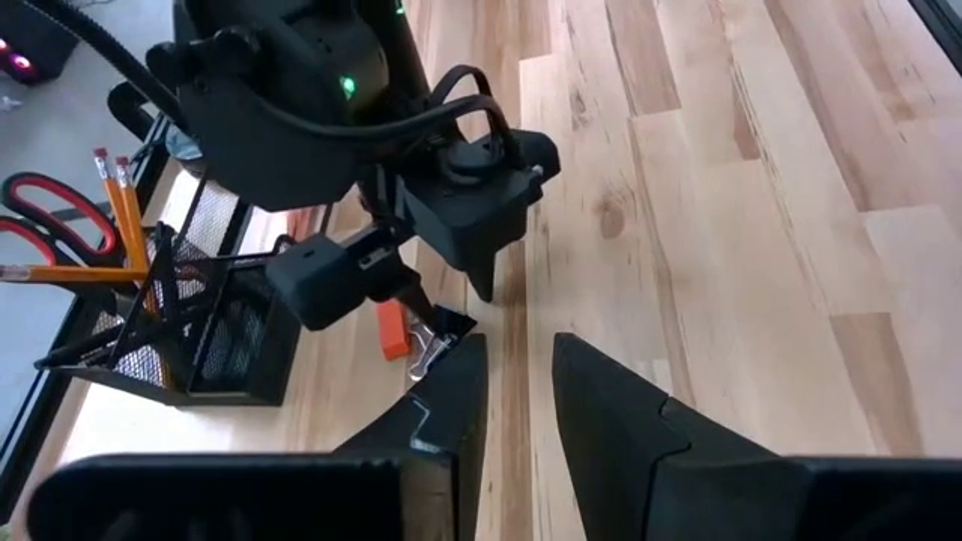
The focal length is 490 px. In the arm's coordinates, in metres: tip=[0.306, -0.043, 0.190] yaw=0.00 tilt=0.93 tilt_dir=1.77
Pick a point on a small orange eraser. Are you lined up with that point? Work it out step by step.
Small orange eraser: at (396, 340)
Spot straight below the gripper: (597, 485)
Offset right in the picture ≈ -0.124 m
Offset up in the picture ≈ 0.099 m
Picture right, in the arm's axes = (cos(yaw), sin(yaw)) = (cos(0.00), sin(0.00)) = (1.000, 0.000)
Picture up, in the arm's axes = (-sin(yaw), cos(yaw)) = (0.000, 1.000)
Move = offset right · picture right + offset up · picture up = -0.124 · (1.000, 0.000) + 0.099 · (0.000, 1.000) = (-0.124, 0.099) m
Target = tip + move = (0.306, -0.043) + (-0.124, 0.099) = (0.182, 0.056) m
Distance to move = √((-0.124)² + 0.099²) = 0.159 m
Lined up (within 0.02 m)? 0.159 ≥ 0.02, so no
